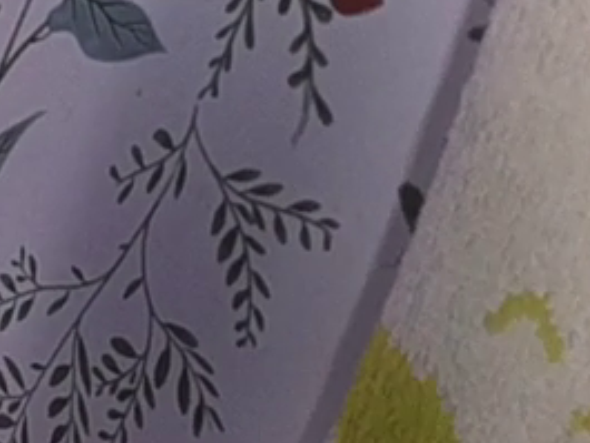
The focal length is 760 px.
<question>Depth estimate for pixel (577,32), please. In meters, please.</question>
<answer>0.09 meters</answer>
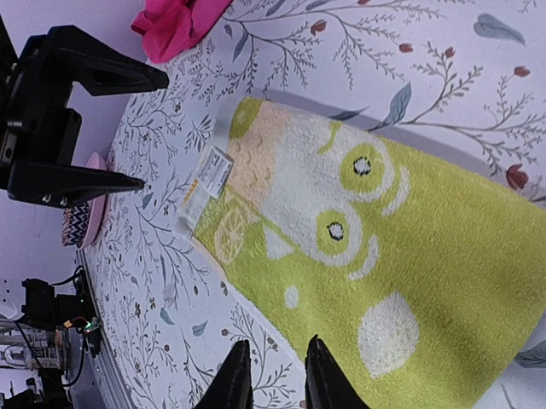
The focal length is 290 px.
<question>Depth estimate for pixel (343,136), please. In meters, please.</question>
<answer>0.15 meters</answer>
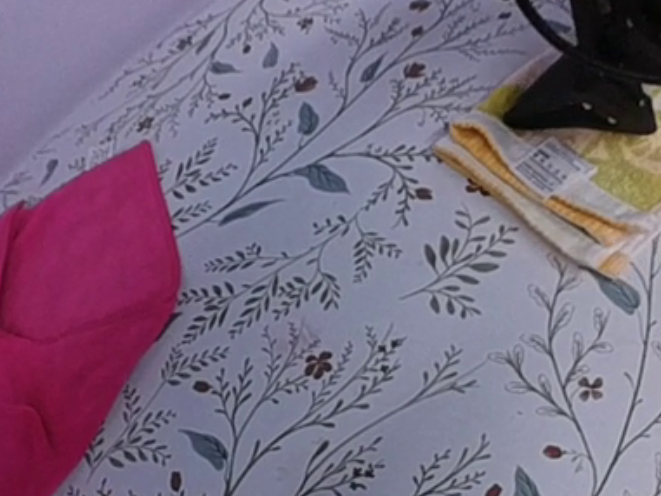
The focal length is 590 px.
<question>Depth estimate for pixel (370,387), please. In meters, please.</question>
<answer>0.27 meters</answer>
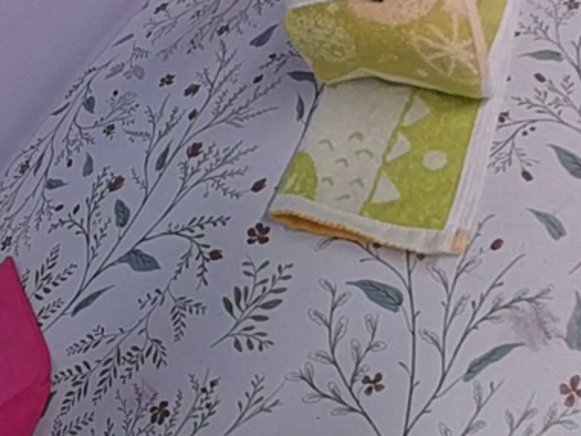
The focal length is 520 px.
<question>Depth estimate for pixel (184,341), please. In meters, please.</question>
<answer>0.31 meters</answer>
